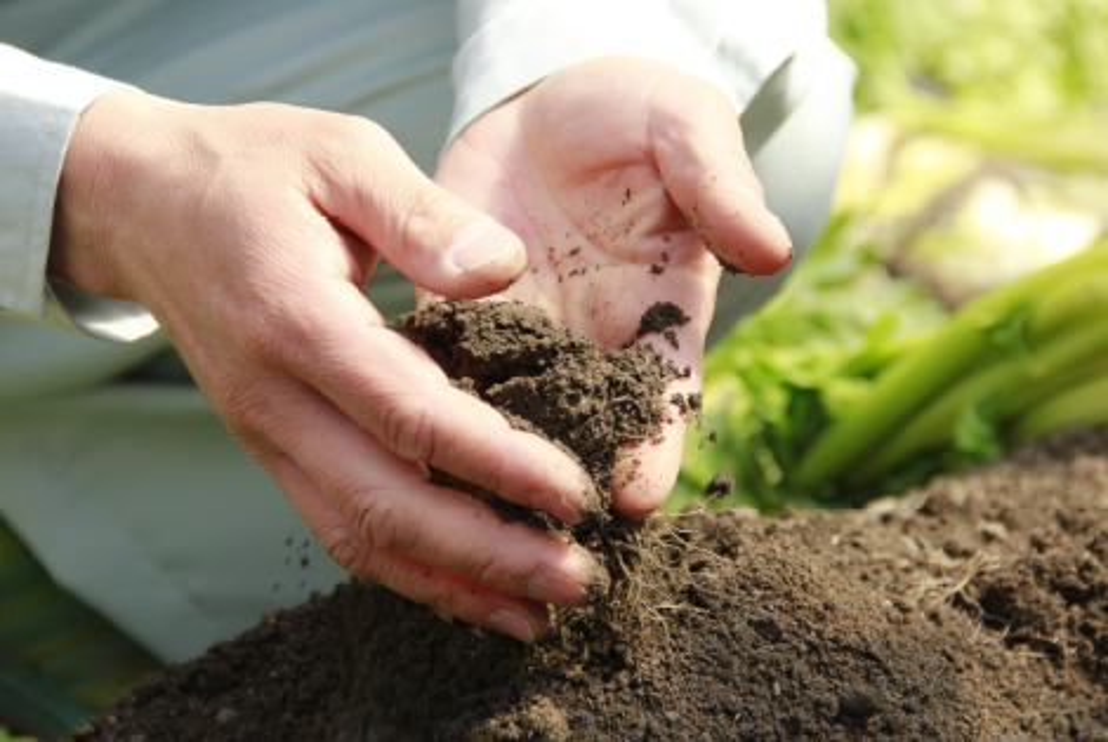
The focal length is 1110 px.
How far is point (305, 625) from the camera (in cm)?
34.6
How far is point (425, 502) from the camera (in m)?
0.277
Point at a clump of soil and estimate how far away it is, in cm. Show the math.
Position in the image: (548, 385)
Endpoints: (409, 314), (649, 436)
Span in the image = sqrt((649 - 409)^2 + (436 - 314)^2) = 269 px
Actual span: about 7.0 cm
Depth = focal length * actual span / span in the image = 1110 * 7.0 / 269 = 28.9 cm
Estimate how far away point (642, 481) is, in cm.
28.9
